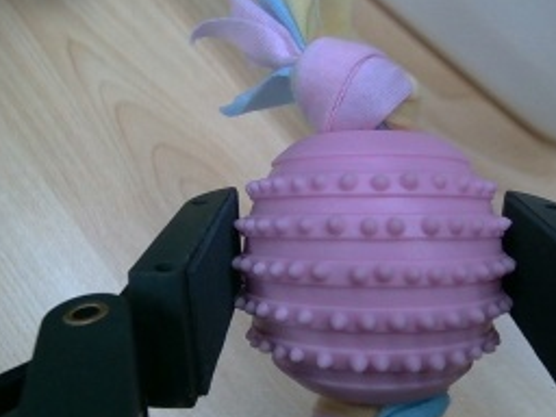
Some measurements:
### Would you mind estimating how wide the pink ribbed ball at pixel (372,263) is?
roughly 5.1cm

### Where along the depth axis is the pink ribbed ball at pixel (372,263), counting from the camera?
roughly 7.5cm

